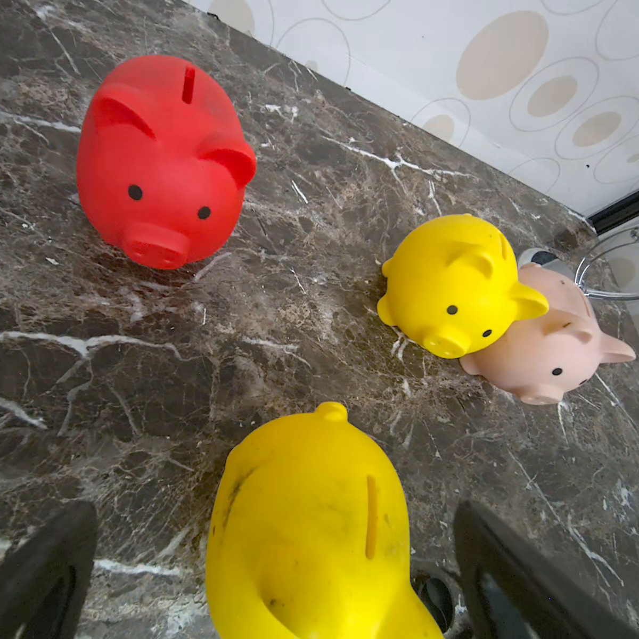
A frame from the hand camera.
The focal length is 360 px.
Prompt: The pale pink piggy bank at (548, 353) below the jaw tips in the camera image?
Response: No.

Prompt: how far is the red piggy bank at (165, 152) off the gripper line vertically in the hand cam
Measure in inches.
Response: Up: 3.0 inches.

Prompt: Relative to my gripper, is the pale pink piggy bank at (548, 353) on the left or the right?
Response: Right.

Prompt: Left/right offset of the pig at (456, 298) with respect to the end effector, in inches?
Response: Right: 5.5 inches.

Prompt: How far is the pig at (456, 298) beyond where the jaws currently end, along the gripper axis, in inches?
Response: 7.4 inches.

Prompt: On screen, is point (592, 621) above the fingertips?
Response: No.

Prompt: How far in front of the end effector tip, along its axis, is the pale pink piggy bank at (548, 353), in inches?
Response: 7.6 inches.

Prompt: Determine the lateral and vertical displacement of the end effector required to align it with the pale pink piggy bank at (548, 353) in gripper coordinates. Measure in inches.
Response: Right: 9.1 inches and down: 2.8 inches.

